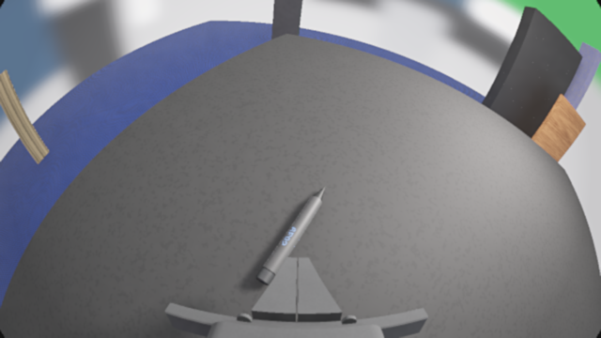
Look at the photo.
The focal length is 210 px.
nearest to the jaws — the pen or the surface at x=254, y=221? the pen
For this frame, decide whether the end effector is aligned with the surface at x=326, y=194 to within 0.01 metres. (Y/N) N
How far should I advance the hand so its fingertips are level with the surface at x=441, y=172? 0.128 metres
